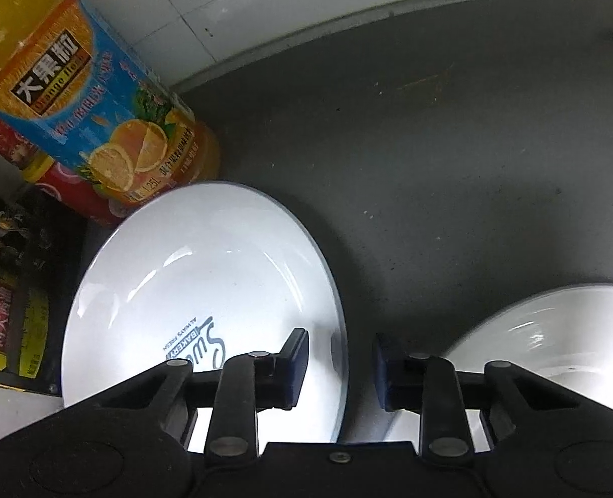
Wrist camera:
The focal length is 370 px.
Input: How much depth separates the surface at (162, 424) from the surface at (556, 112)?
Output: ~11.2 cm
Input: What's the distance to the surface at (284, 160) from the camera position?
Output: ~23.7 cm
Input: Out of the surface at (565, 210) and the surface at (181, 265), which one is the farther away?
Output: the surface at (181, 265)
